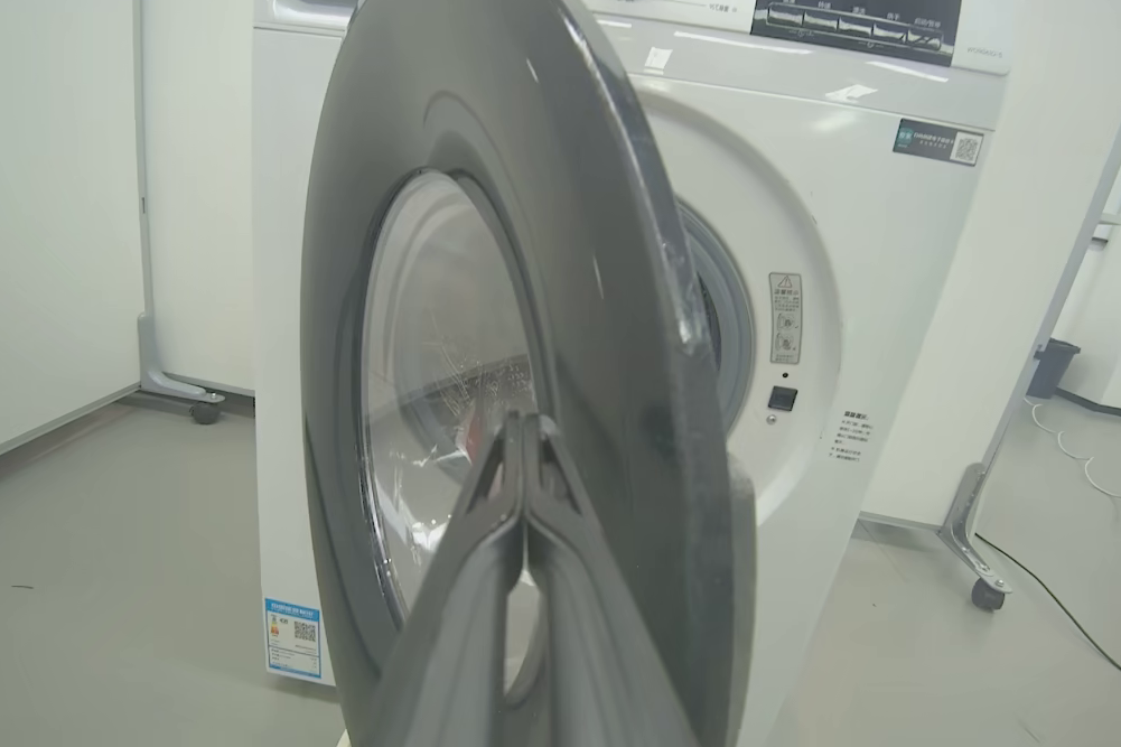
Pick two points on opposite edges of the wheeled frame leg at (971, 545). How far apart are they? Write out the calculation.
Actual size ≈ 23.7 cm
Opposite edges: (959, 487), (985, 609)
Size in pixels = √((985 − 959)² + (609 − 487)²) = 125 px
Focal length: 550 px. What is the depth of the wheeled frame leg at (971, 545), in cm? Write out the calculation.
Depth = focal length × actual size ÷ size in pixels = 550 × 23.7 ÷ 125 = 104.3 cm
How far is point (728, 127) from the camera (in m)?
0.422
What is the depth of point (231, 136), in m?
1.062
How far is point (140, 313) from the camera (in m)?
1.180
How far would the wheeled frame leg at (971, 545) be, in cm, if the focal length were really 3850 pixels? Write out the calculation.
Depth = focal length × actual size ÷ size in pixels = 3850 × 23.7 ÷ 125 = 730.0 cm
